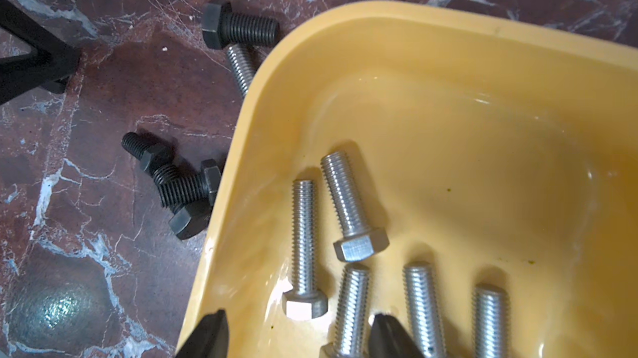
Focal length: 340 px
Q: hand lined up w/ the black bolt at pixel x=225, y=26 to within 40 mm?
A: No.
Q: hand lined up w/ the yellow tray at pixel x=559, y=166 to within 50 mm?
A: No.
Q: hand lined up w/ the long bolt at pixel x=239, y=55 to within 40 mm?
A: No.
Q: Ignoring left-right and up-down, how far ahead of the fingers along the tool axis is the yellow tray?
A: 72 mm.
